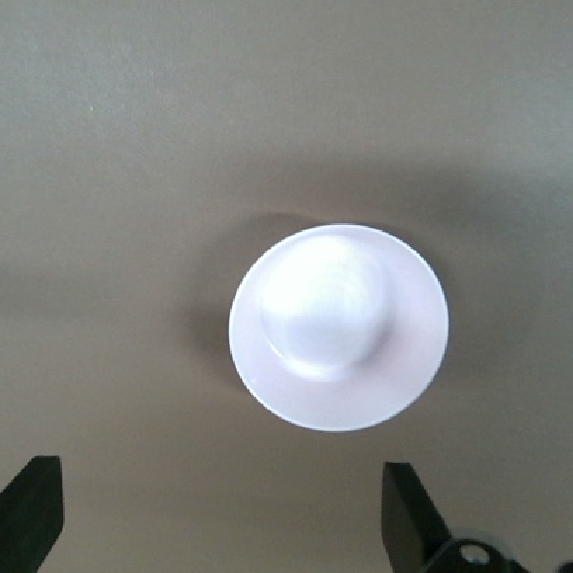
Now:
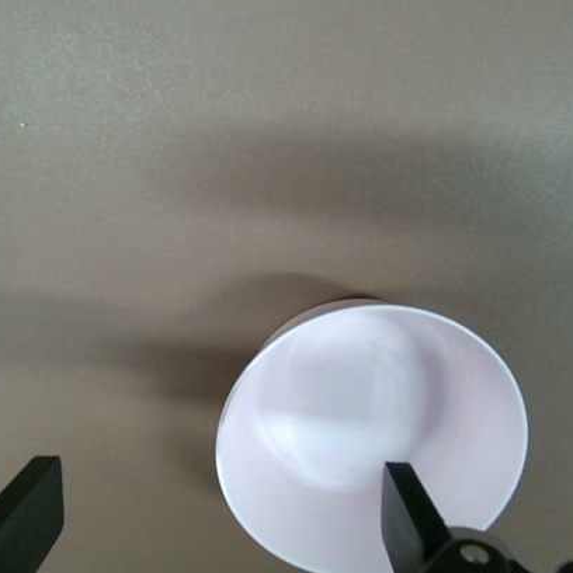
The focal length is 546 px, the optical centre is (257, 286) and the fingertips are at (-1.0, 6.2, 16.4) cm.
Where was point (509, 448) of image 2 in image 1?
[438, 335]
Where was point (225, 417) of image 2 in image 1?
[232, 321]
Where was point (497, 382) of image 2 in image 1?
[429, 291]
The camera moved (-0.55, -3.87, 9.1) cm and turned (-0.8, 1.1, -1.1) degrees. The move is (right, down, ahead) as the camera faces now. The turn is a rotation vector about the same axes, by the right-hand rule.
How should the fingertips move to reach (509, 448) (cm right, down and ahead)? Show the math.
In image 1: (438, 335)
Lens distortion: small
With the camera's turn undone = (438, 335) rotated by (0.8, -1.1, 1.1) degrees = (425, 330)
Parallax in y = 330 - 448 = -118 px
Pixels from centre = 330 - 286 = 44 px
Depth = (focal length × move down - pixels from centre × move ahead) / parallax = (546 × (-3.87) - 44 × 9.1) / (-118) = (-2113.02 - 400.4) / (-118) = -2513.42 / (-118) = 21.3 cm
Right of the camera = (x - centre x) × depth / focal length = (509 - 257) × 21.3 / 546 = 9.8 cm
Down from the camera = (y - centre y) × depth / focal length = (448 - 286) × 21.3 / 546 = 6.3 cm
Offset = (right, down, depth) - fingertips = (9.8, 6.3, 21.3) - (-1.0, 6.2, 16.4) = (10.8, 0.1, 4.9) cm
Is that point where the fingertips would close? no
